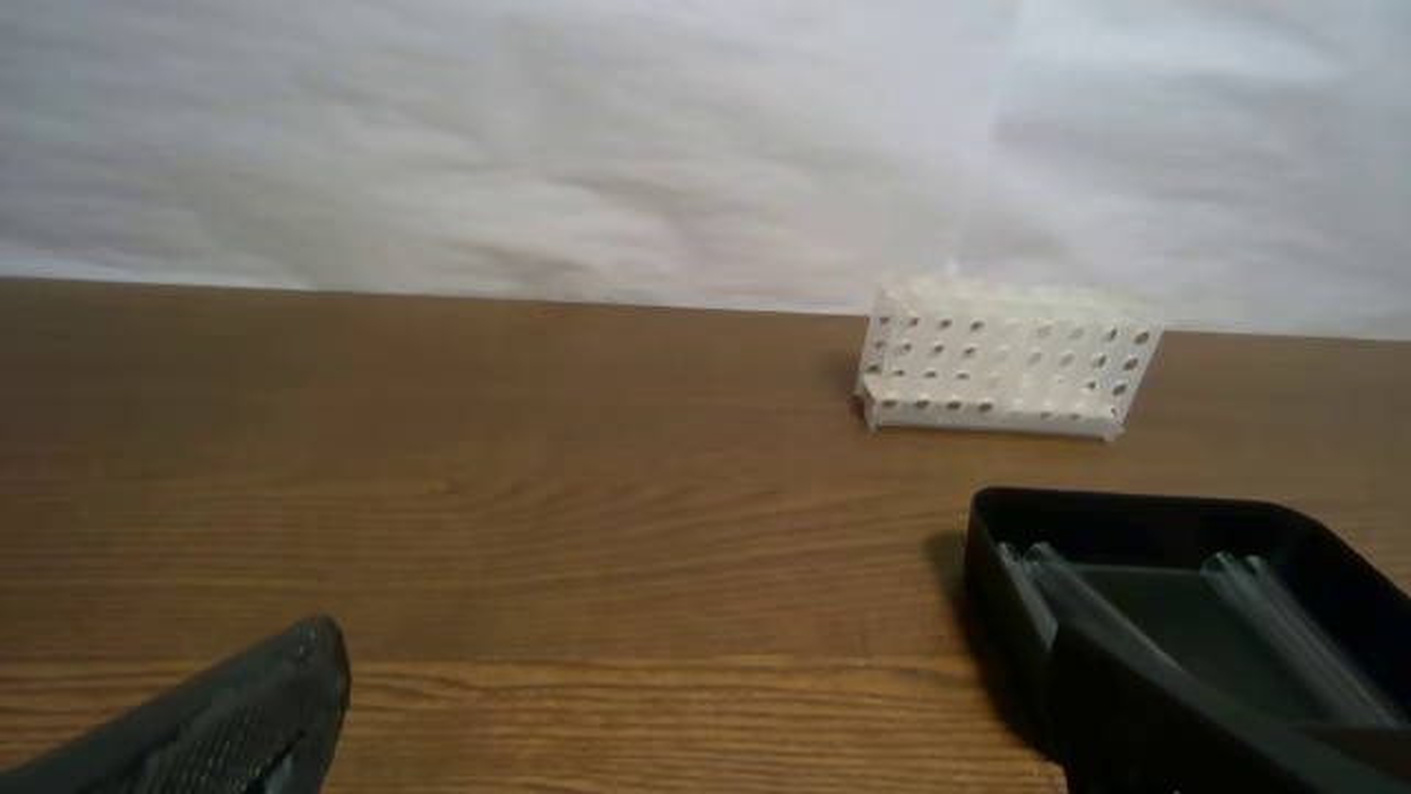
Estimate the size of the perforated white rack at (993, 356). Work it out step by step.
True size ≈ 18.7 cm
Edges: (864, 349), (1146, 365)
Size in the image = sqrt((1146 - 864)^2 + (365 - 349)^2) = 282 px
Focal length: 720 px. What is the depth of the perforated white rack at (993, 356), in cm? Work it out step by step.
Depth = focal length * true size / size in the image = 720 * 18.7 / 282 = 47.7 cm
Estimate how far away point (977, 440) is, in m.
0.484
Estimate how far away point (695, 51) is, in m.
0.534
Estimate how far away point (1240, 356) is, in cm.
63.9
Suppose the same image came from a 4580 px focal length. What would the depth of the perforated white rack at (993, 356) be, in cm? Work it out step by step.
Depth = focal length * true size / size in the image = 4580 * 18.7 / 282 = 303.7 cm
